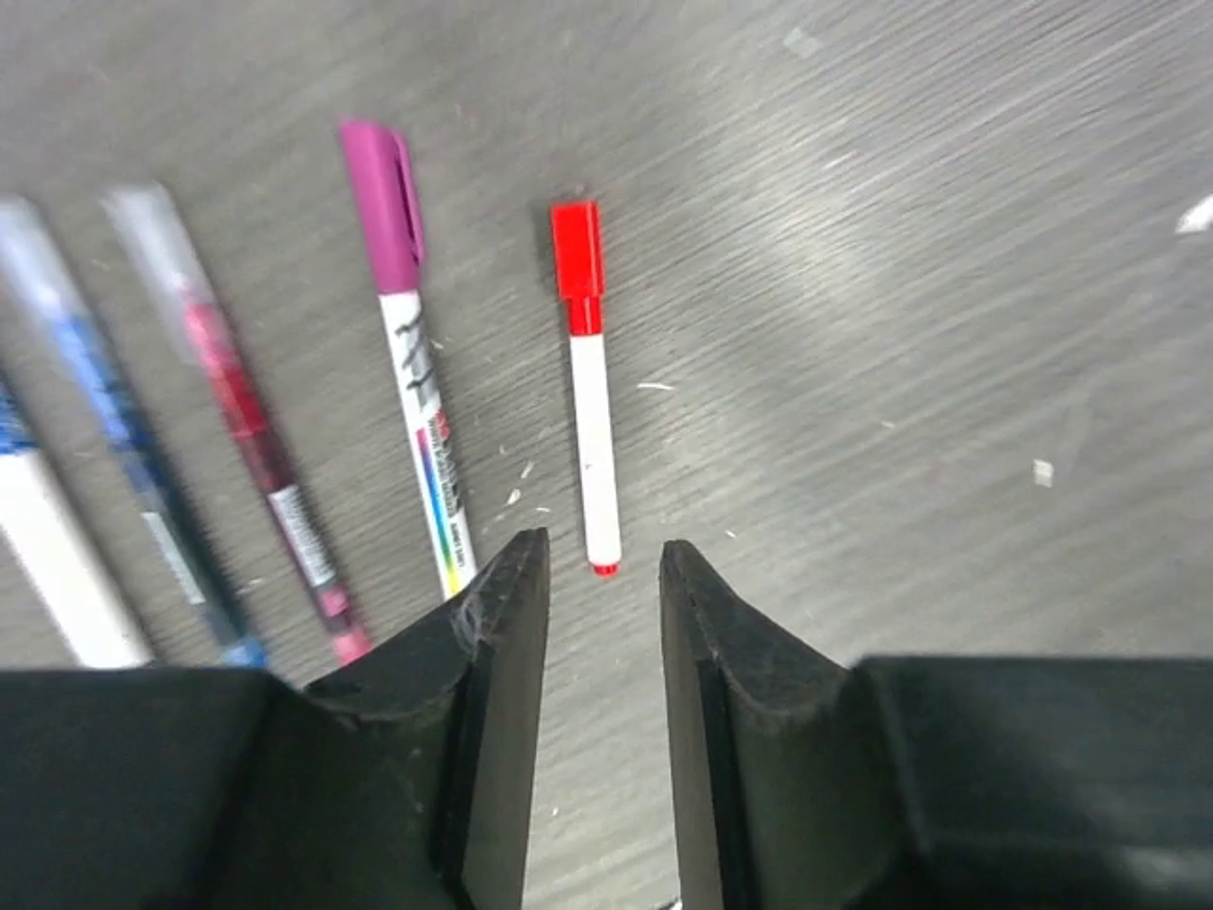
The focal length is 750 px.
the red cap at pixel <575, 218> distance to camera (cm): 18.3
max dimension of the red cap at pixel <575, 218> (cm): 3.3
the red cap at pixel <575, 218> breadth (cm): 1.1
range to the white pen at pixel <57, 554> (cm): 20.3
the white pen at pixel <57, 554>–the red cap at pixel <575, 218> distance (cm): 16.8
